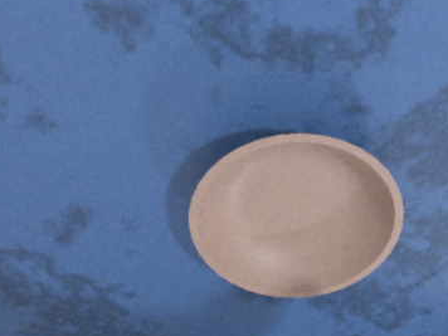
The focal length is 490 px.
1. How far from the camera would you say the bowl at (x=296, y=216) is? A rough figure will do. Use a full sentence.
The distance between the lens and the bowl at (x=296, y=216) is 19 centimetres.
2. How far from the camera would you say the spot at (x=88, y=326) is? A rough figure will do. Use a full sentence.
The distance between the lens and the spot at (x=88, y=326) is 24 centimetres.
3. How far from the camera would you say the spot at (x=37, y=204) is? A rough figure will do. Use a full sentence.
The distance between the lens and the spot at (x=37, y=204) is 20 centimetres.
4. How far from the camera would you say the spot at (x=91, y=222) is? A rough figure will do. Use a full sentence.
The distance between the lens and the spot at (x=91, y=222) is 20 centimetres.
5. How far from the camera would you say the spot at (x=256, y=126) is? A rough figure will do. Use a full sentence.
The distance between the lens and the spot at (x=256, y=126) is 17 centimetres.
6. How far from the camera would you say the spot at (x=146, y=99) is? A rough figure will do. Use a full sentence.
The distance between the lens and the spot at (x=146, y=99) is 17 centimetres.
